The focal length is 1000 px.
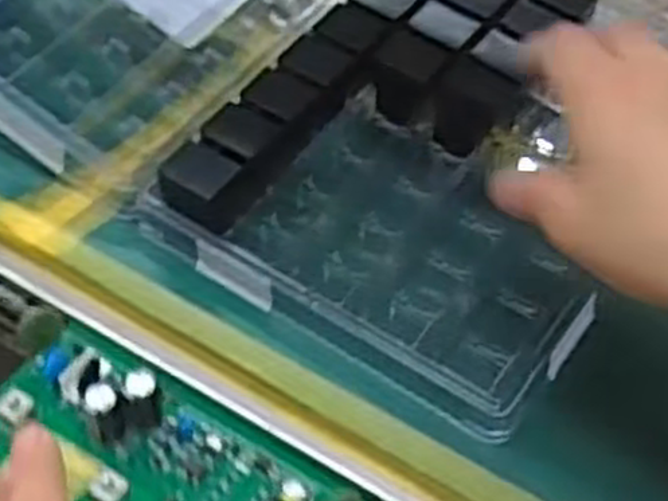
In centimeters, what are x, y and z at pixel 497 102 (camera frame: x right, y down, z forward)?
(6.7, -6.0, 40.6)

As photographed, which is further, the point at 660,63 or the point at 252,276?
the point at 252,276

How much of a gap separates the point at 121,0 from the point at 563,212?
24.6 cm

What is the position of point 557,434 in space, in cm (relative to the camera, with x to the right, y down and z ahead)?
(8.2, 6.8, 36.3)

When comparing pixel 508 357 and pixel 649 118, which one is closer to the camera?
pixel 649 118

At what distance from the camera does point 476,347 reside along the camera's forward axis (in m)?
0.368

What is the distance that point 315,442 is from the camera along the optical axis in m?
0.354

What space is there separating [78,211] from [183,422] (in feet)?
0.343

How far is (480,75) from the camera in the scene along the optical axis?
41.8 centimetres

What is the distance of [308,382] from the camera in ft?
1.175

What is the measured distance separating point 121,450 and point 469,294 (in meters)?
0.141

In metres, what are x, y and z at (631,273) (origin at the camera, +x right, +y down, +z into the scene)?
(0.086, 0.007, 0.286)

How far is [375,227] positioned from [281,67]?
8.0 cm

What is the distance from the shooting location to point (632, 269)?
285 millimetres

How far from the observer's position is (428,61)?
1.393ft

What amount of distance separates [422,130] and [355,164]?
33mm

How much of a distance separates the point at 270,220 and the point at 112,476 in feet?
0.408

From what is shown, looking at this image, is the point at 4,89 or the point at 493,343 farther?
the point at 4,89

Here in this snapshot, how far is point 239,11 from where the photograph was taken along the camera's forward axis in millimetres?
480

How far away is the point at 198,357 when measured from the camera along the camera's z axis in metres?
0.372

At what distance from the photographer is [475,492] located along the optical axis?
1.112 ft

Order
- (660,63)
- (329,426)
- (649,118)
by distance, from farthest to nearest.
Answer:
(329,426), (660,63), (649,118)

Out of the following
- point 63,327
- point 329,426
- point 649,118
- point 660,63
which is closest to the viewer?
point 649,118
